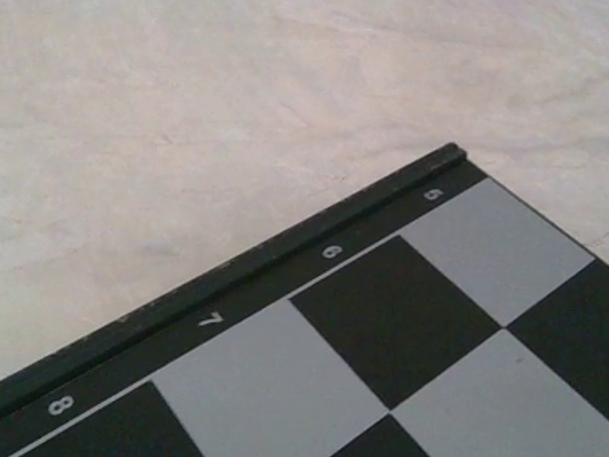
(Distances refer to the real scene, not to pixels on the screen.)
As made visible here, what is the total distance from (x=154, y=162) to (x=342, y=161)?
7.6cm

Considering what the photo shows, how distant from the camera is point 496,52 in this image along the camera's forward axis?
12.72 inches

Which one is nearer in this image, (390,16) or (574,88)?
(574,88)

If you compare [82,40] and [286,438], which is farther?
[82,40]

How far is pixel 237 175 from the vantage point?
0.831ft

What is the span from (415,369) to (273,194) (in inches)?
4.47

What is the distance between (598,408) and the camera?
0.481ft

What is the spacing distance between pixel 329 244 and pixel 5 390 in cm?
9.0

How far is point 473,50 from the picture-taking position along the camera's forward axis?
0.323 m

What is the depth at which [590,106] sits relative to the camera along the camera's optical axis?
0.296 meters

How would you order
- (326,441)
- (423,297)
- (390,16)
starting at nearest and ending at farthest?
(326,441) → (423,297) → (390,16)

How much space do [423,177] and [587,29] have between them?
0.210 meters

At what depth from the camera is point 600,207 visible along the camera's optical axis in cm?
25.0

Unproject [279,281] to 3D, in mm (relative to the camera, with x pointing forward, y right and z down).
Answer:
(168, -7, 14)

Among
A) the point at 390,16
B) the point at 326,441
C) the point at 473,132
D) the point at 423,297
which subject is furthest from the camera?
the point at 390,16

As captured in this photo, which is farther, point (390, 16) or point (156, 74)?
point (390, 16)

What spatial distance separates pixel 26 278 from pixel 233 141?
9.9cm

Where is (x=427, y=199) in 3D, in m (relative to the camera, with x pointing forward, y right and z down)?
(0.192, 0.037, -0.009)

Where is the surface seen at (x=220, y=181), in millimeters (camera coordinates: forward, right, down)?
(251, -33, -18)

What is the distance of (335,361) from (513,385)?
0.043 meters

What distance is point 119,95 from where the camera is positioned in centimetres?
28.5

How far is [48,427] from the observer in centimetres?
13.7

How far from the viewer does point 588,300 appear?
168 mm
